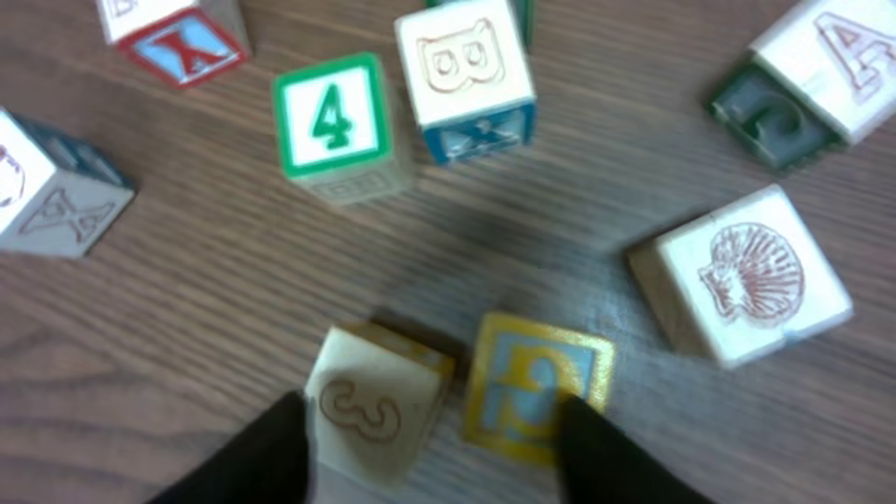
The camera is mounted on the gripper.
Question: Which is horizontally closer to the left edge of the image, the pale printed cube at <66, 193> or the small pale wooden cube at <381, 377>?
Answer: the pale printed cube

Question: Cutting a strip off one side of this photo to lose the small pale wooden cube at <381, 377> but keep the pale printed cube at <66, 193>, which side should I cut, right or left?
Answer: right

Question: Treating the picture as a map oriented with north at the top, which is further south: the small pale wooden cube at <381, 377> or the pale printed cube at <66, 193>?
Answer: the small pale wooden cube

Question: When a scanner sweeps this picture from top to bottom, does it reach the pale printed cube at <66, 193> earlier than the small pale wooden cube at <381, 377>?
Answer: yes

